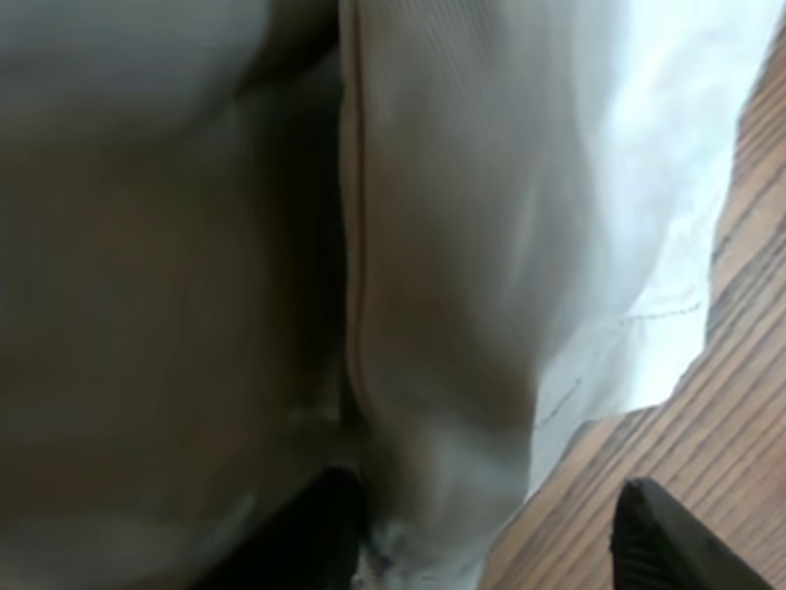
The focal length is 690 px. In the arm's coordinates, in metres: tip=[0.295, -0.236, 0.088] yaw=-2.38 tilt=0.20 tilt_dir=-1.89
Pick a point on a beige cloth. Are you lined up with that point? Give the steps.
Beige cloth: at (91, 324)
Going straight down, the gripper lands at: (427, 261)
Error right in the image: about -0.087 m
Error up in the image: about -0.013 m
Image right, in the arm's axes = (cos(yaw), sin(yaw)) = (cos(-2.38), sin(-2.38)) = (-0.724, -0.690)
Image up, in the arm's axes = (-sin(yaw), cos(yaw)) = (0.690, -0.724)
Move = error right * image right + error up * image up = -0.087 * (-0.724, -0.690) + (-0.013) * (0.690, -0.724) = (0.054, 0.069) m
Goal = tip + move = (0.295, -0.236) + (0.054, 0.069) = (0.349, -0.167) m
Length of the move = sqrt(0.054^2 + 0.069^2) = 0.088 m
Lined up (within 0.02 m)? 0.088 >= 0.02, so no
